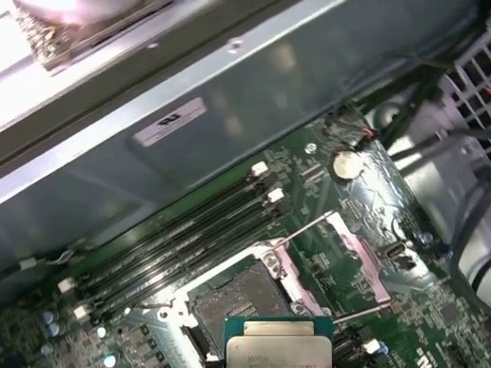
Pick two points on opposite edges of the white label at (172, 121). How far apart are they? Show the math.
Real span ≈ 3.1 cm
Opposite edges: (139, 142), (203, 103)
Apparent span = √((203 - 139)² + (142 - 103)²) = 75 px
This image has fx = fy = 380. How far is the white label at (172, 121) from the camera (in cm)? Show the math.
Depth = focal length × real span / apparent span = 380 × 3.1 / 75 = 15.7 cm
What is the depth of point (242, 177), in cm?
26.0
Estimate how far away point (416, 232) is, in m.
0.26
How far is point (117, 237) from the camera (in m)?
0.26
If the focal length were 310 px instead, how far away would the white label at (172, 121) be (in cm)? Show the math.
Depth = focal length × real span / apparent span = 310 × 3.1 / 75 = 12.8 cm
